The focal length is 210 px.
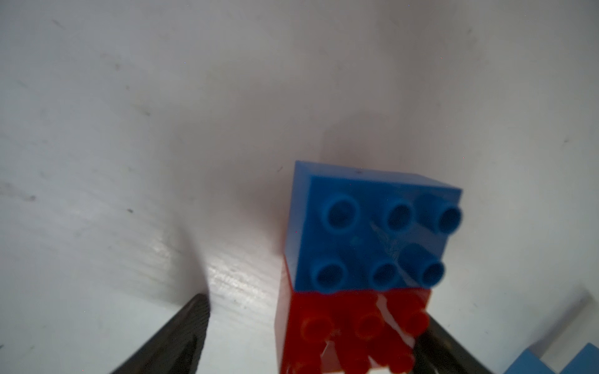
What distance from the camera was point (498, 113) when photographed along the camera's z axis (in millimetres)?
102

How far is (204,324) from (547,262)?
0.223 meters

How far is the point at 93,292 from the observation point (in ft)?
0.275

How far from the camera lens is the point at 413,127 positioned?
9.4 centimetres

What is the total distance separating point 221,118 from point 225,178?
2.1 cm

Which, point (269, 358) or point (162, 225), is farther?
point (269, 358)

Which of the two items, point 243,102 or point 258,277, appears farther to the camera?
point 258,277

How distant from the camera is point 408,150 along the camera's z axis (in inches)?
3.82

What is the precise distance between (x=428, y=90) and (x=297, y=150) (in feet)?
0.203

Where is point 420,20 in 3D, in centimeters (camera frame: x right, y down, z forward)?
(4.8, -6.0, 8.2)

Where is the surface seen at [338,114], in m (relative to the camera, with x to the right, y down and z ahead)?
(0.016, -0.026, 0.085)

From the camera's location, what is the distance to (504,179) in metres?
0.115

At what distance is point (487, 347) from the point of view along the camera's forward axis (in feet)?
0.534

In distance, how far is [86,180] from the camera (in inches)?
2.83

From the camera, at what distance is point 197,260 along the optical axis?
91 mm

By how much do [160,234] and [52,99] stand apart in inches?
2.03

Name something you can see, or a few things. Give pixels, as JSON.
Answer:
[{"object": "red brick", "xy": [350, 327]}, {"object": "blue brick", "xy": [372, 227]}]

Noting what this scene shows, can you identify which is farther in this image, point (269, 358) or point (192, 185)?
point (269, 358)
